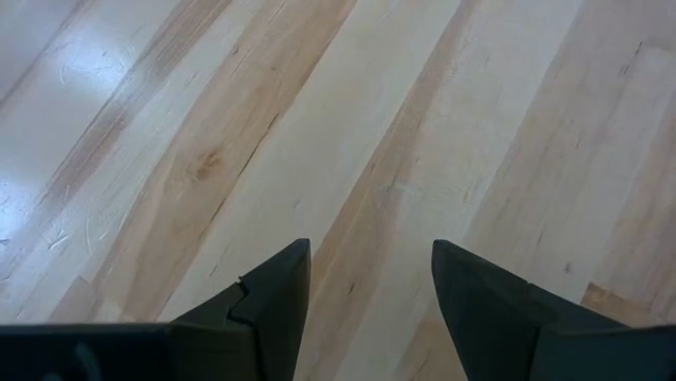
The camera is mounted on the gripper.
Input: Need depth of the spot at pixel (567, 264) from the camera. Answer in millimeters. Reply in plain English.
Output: Maybe 122 millimeters.
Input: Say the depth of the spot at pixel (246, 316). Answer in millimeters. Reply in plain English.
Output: That's 61 millimeters.
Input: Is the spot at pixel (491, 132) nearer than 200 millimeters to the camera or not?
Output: Yes
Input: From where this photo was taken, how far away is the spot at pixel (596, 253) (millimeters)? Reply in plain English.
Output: It's 122 millimeters away.
